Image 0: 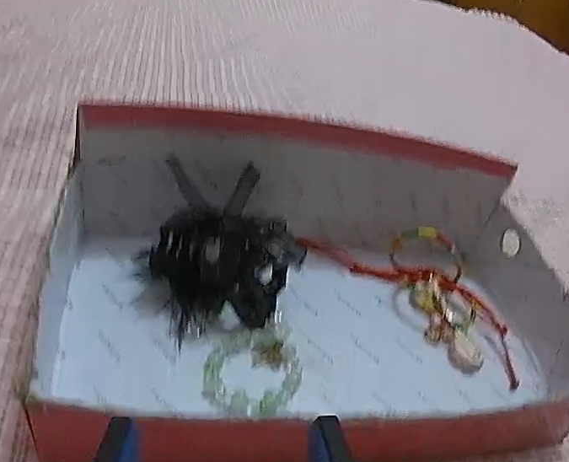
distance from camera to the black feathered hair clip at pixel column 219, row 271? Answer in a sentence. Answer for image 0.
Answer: The black feathered hair clip at pixel column 219, row 271 is at a depth of 10 inches.
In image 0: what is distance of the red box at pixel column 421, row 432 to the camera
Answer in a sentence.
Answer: The z-distance from the camera to the red box at pixel column 421, row 432 is 7 inches.
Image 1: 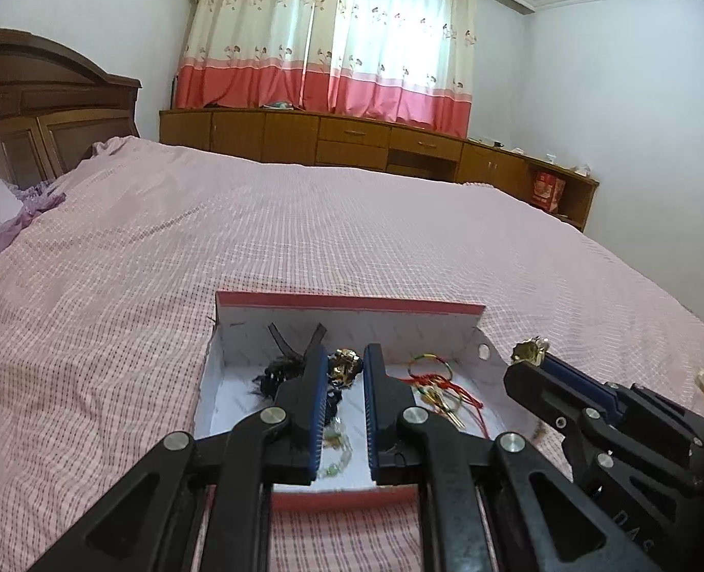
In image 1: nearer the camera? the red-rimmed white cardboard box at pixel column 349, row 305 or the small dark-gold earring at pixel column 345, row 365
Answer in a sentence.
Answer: Looking at the red-rimmed white cardboard box at pixel column 349, row 305 and the small dark-gold earring at pixel column 345, row 365, what sits nearer the lens is the small dark-gold earring.
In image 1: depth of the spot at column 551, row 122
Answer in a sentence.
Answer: Looking through the camera, the spot at column 551, row 122 is about 73 inches away.
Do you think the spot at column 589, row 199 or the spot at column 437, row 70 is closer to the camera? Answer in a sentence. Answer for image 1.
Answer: Of the spot at column 589, row 199 and the spot at column 437, row 70, the camera is closer to the spot at column 589, row 199.
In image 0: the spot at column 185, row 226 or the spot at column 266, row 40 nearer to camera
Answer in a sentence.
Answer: Weighing the spot at column 185, row 226 against the spot at column 266, row 40 for camera distance, the nearer is the spot at column 185, row 226.
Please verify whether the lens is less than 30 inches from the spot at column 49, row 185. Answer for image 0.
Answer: yes
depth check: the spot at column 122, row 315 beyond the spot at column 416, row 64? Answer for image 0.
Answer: no
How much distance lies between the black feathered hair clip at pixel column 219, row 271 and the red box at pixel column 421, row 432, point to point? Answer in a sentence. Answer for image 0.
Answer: From the black feathered hair clip at pixel column 219, row 271 to the red box at pixel column 421, row 432 it is 5 inches.
